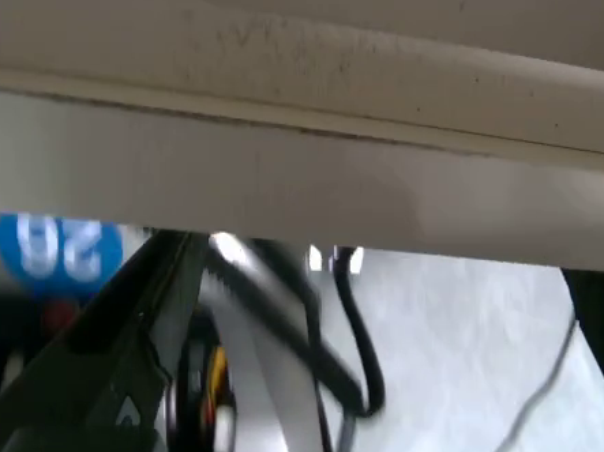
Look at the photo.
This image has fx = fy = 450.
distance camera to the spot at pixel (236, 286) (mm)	412
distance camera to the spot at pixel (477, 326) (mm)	742
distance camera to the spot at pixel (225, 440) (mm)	501
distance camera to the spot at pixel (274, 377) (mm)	468
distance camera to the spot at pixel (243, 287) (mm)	414
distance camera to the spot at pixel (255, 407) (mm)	486
